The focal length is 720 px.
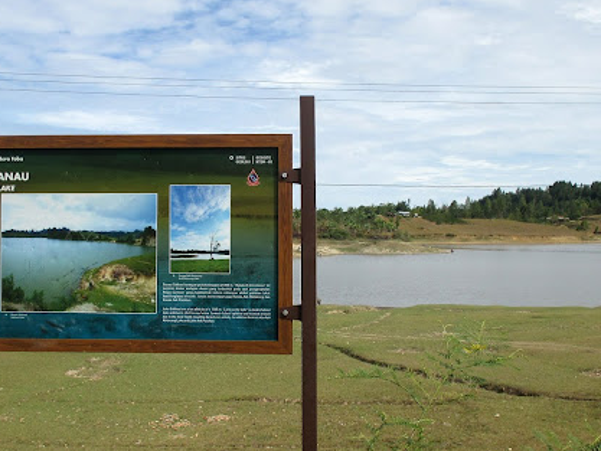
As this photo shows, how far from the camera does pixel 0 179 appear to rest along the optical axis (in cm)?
466

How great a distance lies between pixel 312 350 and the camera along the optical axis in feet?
14.1

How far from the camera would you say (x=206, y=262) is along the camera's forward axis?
4.43 m

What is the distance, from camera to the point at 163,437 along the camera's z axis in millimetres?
9149

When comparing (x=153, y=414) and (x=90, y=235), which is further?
(x=153, y=414)

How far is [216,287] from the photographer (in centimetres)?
440

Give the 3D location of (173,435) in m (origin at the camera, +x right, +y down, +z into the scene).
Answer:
(-1.64, 2.72, 9.21)

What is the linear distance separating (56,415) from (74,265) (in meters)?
6.64

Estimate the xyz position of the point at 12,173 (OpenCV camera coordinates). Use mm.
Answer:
(-1865, -334, 4651)

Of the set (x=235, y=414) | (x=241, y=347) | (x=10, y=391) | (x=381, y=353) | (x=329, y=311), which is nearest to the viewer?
(x=241, y=347)

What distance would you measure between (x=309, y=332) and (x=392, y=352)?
38.7ft

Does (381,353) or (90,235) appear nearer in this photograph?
(90,235)

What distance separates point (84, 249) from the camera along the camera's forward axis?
15.0 ft

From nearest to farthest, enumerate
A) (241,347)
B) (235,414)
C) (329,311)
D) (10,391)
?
(241,347)
(235,414)
(10,391)
(329,311)

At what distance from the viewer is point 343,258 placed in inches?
2668

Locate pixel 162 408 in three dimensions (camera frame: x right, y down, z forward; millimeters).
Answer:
(-2077, 2749, 10711)

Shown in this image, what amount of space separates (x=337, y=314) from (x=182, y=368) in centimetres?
1103

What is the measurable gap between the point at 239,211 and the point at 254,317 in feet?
2.17

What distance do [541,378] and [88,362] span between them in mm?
8820

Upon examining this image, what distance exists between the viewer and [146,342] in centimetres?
444

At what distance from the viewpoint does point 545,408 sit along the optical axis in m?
10.2

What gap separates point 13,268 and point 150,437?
5.11 meters

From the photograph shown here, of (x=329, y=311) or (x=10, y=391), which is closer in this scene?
(x=10, y=391)
